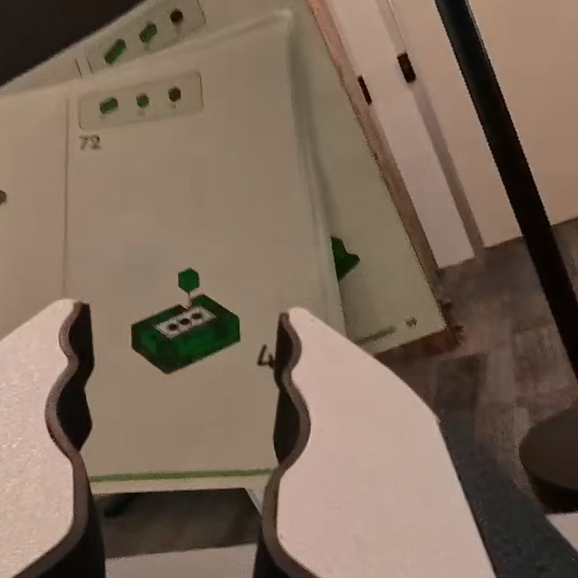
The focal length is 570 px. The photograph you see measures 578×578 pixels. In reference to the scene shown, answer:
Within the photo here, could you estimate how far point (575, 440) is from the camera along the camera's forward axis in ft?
4.707

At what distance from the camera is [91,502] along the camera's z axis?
7.3 centimetres

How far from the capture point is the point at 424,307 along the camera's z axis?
0.746ft

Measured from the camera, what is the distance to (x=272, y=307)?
220 mm

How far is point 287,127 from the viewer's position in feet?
0.785

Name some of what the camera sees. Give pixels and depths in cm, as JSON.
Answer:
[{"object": "instruction booklet", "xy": [160, 261], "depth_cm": 22.3}]
